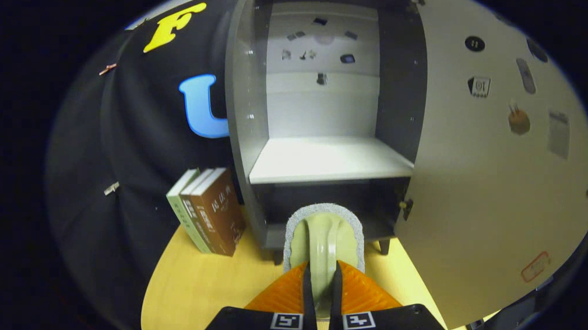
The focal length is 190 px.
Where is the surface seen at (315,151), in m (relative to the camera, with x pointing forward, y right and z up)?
(0.473, 0.053, 0.040)

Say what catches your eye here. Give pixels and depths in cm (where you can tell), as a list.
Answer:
- cabinet door (489, 161)
- pale green scrub brush (322, 240)
- yellow tabletop (198, 289)
- white shelf (329, 158): 42.3 cm
- grey cabinet (247, 114): 37.4 cm

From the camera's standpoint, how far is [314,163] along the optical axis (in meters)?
0.398

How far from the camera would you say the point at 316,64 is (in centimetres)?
50.5

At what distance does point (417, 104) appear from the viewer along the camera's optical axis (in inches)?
12.97

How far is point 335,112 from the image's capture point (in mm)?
567

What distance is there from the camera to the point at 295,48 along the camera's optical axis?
1.581 feet

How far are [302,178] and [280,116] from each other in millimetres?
302

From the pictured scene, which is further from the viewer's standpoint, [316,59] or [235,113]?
[316,59]

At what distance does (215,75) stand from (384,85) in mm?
606

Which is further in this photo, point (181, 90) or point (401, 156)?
point (181, 90)

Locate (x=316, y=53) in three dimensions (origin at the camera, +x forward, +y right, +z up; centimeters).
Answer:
(48.9, 5.0, 39.7)

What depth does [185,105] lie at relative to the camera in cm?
65.1

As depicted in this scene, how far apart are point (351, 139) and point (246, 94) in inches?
13.49

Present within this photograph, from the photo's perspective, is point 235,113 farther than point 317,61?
No

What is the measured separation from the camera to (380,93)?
1.686 feet

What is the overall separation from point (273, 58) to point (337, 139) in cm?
35.6

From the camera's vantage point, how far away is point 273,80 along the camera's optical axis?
0.525 metres
